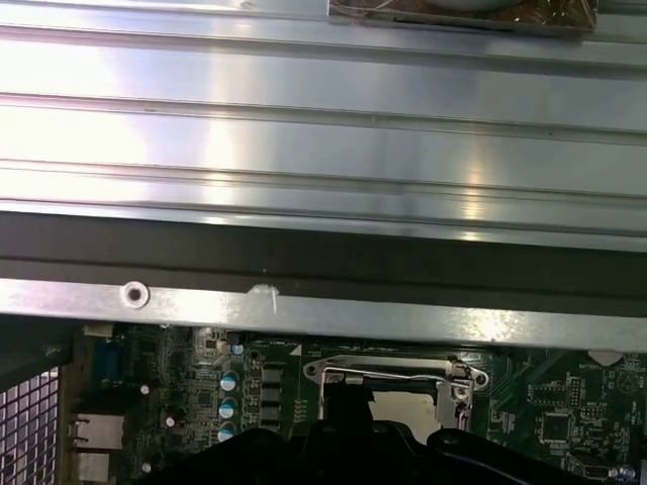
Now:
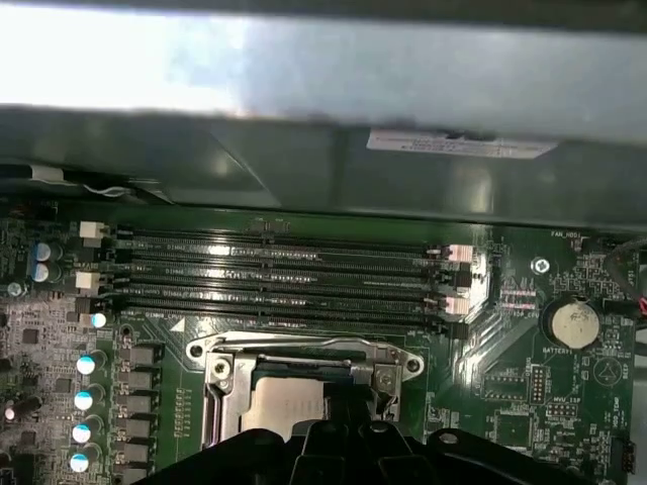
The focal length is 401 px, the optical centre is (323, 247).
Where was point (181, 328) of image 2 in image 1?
[298, 353]
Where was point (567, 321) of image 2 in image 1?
hidden
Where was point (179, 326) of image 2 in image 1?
[296, 351]
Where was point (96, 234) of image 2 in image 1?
hidden
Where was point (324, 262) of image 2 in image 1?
hidden
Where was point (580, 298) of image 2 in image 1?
hidden
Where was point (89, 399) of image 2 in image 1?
[231, 410]
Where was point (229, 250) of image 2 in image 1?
hidden
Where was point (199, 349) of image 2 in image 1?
[313, 369]
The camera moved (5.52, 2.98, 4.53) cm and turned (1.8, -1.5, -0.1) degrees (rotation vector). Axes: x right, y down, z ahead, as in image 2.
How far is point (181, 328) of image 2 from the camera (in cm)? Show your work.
Match in image 1: (298, 353)
Lens distortion: small
With the camera's turn undone = (298, 353) rotated by (-1.8, 1.5, 0.1) degrees = (308, 366)
Disparity in x = 308 - 181 = 127 px
Pixels from centre = 308 - 323 = -15 px
Depth = (focal length * move right - pixels from centre * move ahead) / disparity = (401 * 5.52 - (-15) * 4.53) / 127 = (2213.52 - (-67.95)) / 127 = 2281.47 / 127 = 18.0 cm
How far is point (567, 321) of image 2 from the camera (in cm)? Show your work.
Match in image 1: hidden, so can't triangulate
Estimated depth ~ 16.9 cm
